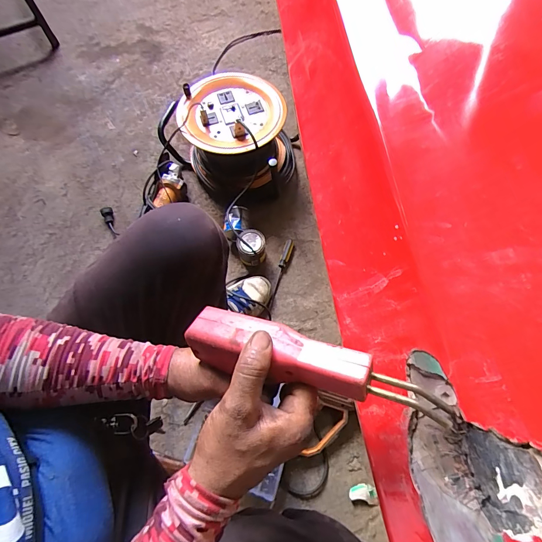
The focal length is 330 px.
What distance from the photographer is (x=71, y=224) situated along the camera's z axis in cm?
98.7

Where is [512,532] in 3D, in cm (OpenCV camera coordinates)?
(15.5, 16.8, 21.0)

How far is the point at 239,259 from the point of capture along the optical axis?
902mm

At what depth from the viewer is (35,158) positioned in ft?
3.690

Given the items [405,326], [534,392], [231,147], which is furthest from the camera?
[231,147]

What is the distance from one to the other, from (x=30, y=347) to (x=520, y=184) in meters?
0.454

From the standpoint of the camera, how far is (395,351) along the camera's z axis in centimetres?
28.1

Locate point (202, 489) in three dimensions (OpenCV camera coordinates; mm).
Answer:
(-49, 156, 234)

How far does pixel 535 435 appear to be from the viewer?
21.1 centimetres

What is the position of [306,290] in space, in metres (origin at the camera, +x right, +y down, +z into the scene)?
(0.096, 0.051, 0.887)

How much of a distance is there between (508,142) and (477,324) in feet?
0.462

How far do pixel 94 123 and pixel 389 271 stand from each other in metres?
1.301

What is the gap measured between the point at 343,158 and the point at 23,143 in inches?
51.10

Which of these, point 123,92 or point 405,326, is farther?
point 123,92

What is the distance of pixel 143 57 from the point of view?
136.4 cm

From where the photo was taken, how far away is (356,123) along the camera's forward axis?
33.2cm

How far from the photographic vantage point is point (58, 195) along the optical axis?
3.384 feet

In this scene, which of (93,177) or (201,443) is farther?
(93,177)

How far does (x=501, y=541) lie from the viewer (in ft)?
0.701

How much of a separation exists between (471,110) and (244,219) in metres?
0.688

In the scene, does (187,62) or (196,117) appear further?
(187,62)

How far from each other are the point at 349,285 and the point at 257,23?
60.95 inches

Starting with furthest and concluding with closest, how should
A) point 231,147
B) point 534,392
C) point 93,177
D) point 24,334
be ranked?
point 93,177, point 231,147, point 24,334, point 534,392
